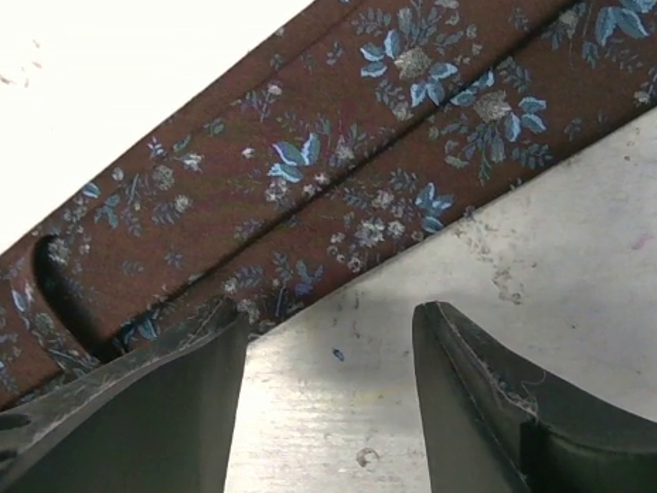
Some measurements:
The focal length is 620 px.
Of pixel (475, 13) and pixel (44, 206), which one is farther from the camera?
pixel (44, 206)

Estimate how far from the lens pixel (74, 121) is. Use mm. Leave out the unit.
185

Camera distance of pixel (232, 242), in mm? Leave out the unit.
168

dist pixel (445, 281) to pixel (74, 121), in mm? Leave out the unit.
120

